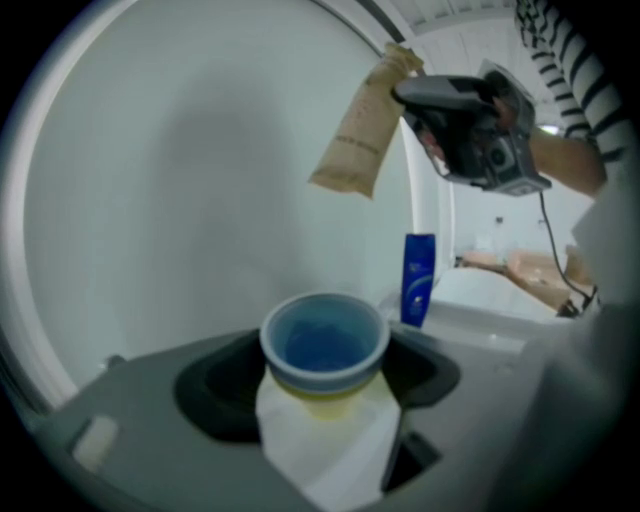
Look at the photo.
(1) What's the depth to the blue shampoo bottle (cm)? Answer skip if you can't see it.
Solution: 22.2 centimetres.
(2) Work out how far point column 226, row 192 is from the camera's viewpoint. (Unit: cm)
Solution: 21.7 centimetres.
